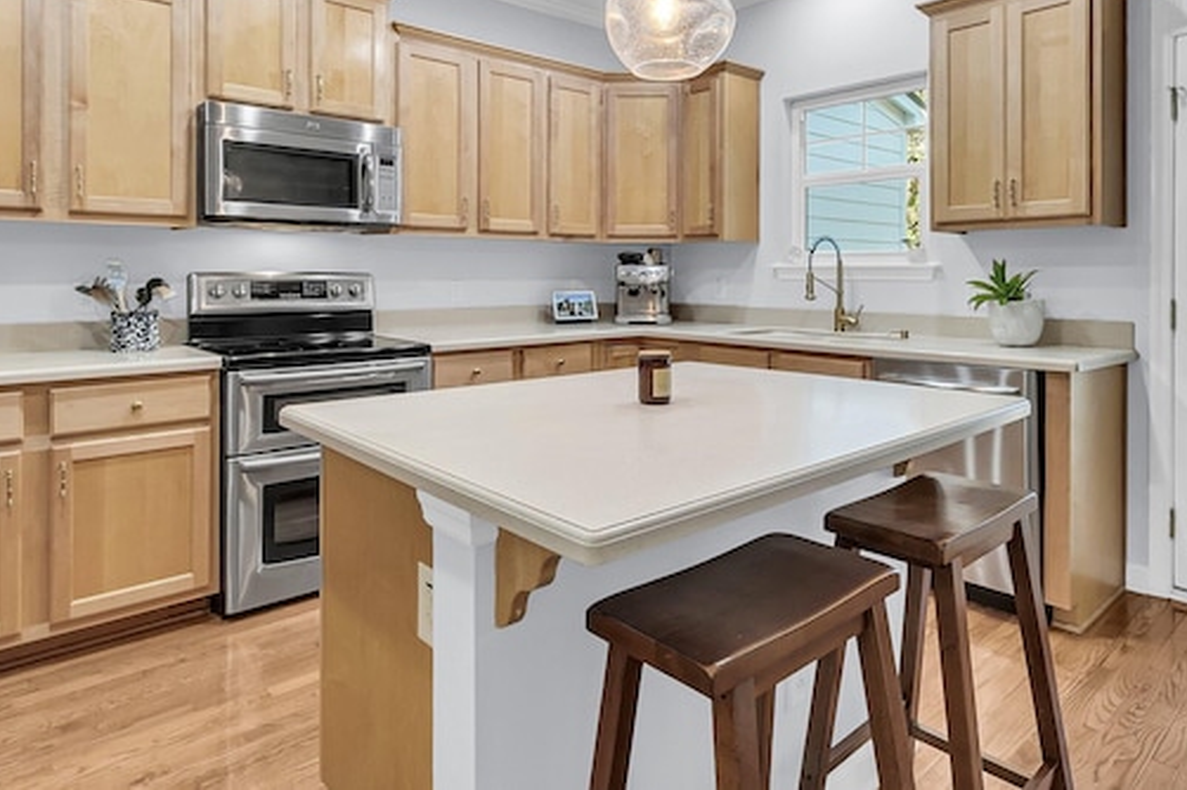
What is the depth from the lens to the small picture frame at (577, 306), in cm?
444.9
